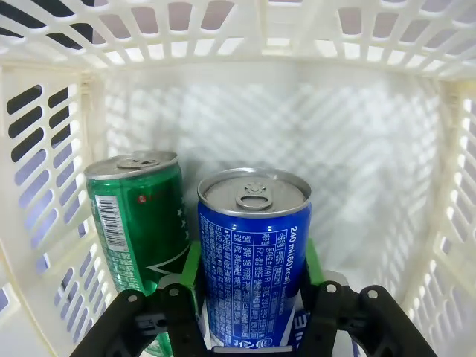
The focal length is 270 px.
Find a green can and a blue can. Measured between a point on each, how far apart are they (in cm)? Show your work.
Green can: pixel (137, 216), depth: about 11.8 cm
Blue can: pixel (255, 245), depth: about 10.6 cm
Offset in the image plane: about 5.4 cm
Depth offset = 11.8 - 10.6 = 1.2 cm
Total distance = sqrt(offset in the image plane^2 + depth offset^2) = sqrt(5.4^2 + 1.2^2) = 5.5 cm
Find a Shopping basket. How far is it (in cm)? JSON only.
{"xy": [297, 118], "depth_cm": 14.4}
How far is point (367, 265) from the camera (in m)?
0.17
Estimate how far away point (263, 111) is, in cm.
14.5
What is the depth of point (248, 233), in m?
0.10
